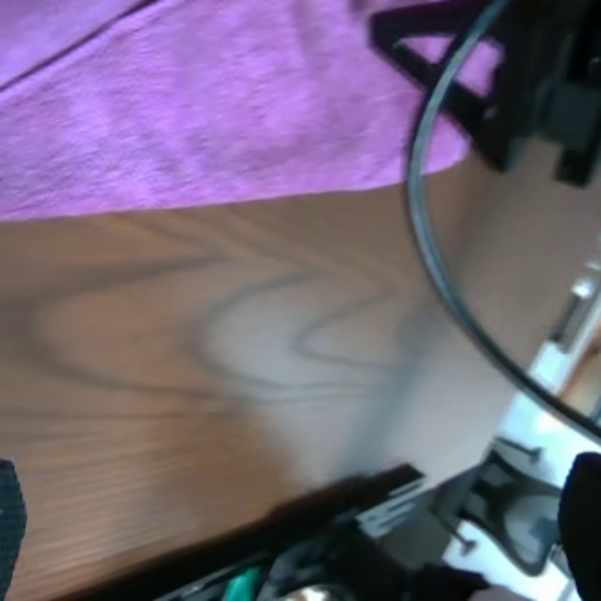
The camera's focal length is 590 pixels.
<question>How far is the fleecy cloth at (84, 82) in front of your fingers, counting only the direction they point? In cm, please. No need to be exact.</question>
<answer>13</answer>
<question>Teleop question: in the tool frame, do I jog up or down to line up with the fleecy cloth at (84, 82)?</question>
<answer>up</answer>
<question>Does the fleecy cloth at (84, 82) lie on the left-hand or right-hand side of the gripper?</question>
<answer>left</answer>
